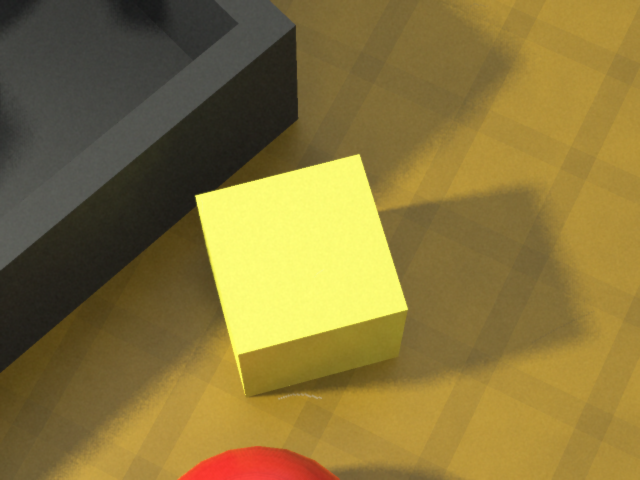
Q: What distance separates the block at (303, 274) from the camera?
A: Approx. 46.9 cm.
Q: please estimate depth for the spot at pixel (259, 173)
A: Approx. 54.4 cm.
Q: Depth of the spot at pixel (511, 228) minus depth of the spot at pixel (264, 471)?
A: Approx. 9.4 cm.
